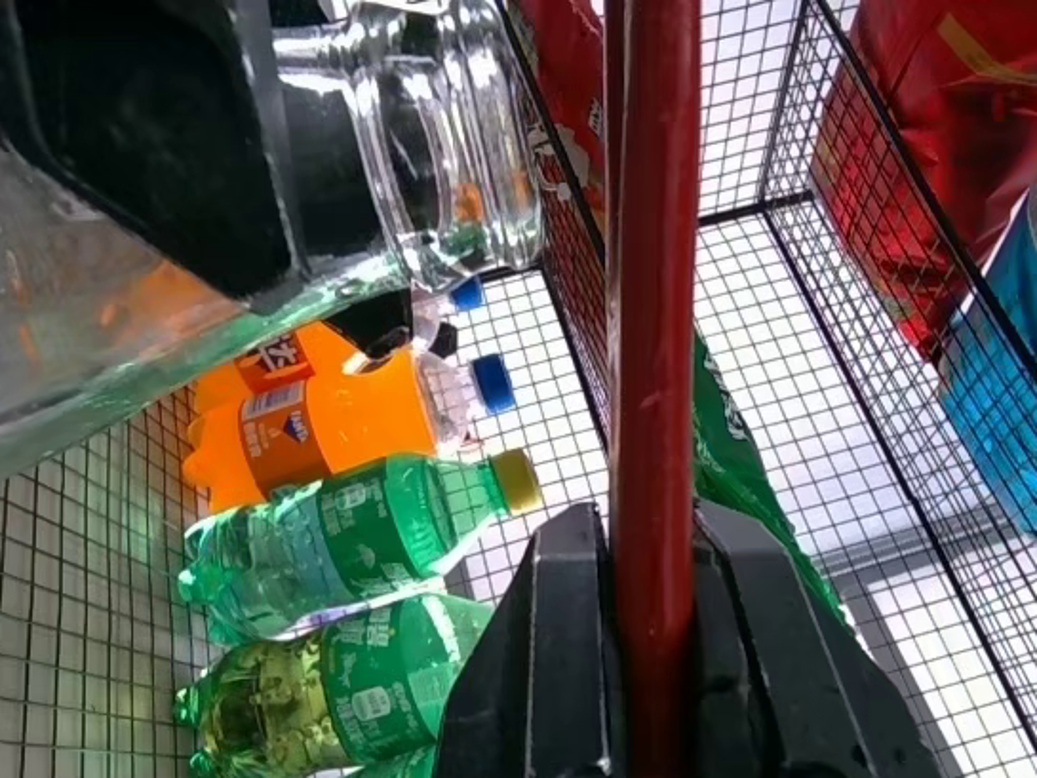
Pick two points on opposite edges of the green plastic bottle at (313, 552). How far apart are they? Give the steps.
Physical size ≈ 16.1 cm
Edges: (184, 596), (536, 479)
Apparent size = sqrt((536 - 184)^2 + (596 - 479)^2) = 371 px
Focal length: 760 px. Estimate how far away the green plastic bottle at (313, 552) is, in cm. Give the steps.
Distance from the camera = focal length * physical size / apparent size = 760 * 16.1 / 371 = 33.0 cm
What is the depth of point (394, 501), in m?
0.319
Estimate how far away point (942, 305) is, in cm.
38.2
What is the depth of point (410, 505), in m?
0.322
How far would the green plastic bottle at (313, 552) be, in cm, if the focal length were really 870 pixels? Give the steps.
Distance from the camera = focal length * physical size / apparent size = 870 * 16.1 / 371 = 37.8 cm
